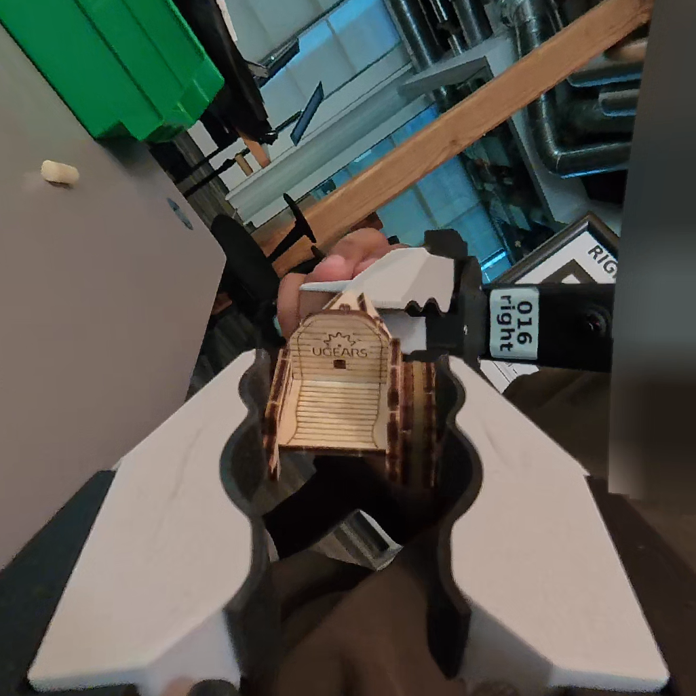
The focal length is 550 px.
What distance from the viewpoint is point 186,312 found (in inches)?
14.69

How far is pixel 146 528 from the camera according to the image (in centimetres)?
8.0

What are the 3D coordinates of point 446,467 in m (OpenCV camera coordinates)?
(0.020, 0.025, 0.106)

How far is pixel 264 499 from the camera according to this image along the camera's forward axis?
1883 mm

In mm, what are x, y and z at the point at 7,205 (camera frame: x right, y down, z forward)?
(-145, -58, 245)

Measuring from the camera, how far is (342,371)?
0.462 feet

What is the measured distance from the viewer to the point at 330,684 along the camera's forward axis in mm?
199

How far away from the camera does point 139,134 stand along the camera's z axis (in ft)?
1.40

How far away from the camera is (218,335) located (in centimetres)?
273.4

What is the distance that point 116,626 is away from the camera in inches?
2.54

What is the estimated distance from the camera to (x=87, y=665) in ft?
0.20
